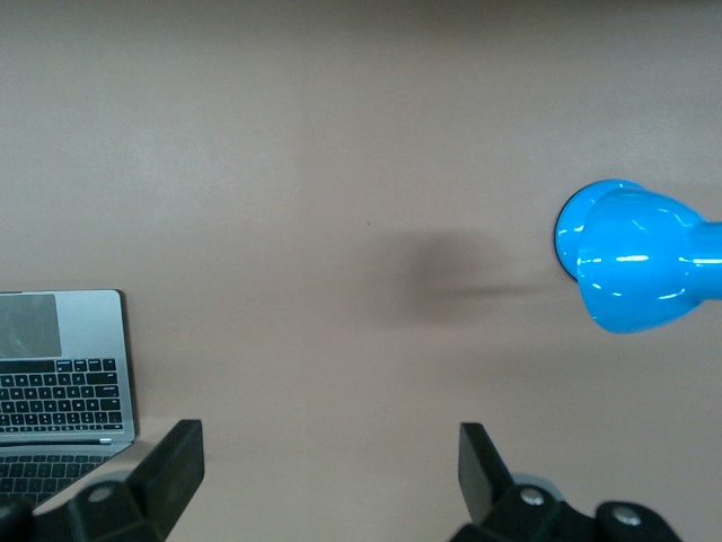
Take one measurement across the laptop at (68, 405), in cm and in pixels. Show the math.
Actual span ~ 26.3 cm
Edge pixels: (68, 291), (68, 486)
Apparent span = 486 - 291 = 195 px
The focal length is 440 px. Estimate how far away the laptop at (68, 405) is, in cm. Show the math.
Depth = focal length * actual span / apparent span = 440 * 26.3 / 195 = 59.3 cm
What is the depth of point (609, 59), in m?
0.540
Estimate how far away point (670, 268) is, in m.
0.301
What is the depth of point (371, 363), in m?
0.586
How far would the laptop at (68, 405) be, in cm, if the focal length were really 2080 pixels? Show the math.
Depth = focal length * actual span / apparent span = 2080 * 26.3 / 195 = 280.5 cm
